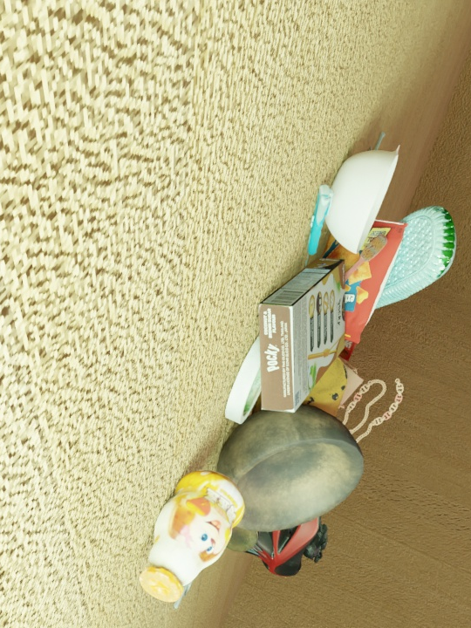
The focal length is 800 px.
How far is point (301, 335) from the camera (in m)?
0.781
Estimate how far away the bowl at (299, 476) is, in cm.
87.6
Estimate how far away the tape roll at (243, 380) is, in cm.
79.4
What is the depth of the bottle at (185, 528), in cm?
65.7
